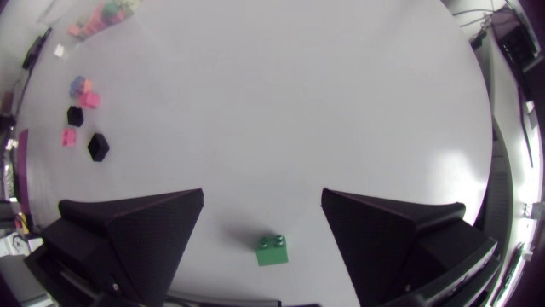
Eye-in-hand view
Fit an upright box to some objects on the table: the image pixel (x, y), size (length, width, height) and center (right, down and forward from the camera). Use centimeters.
1. green toy brick: [272, 251], [3.1, 2.5, 3.2], [0.0, 10.3, 19.4] cm

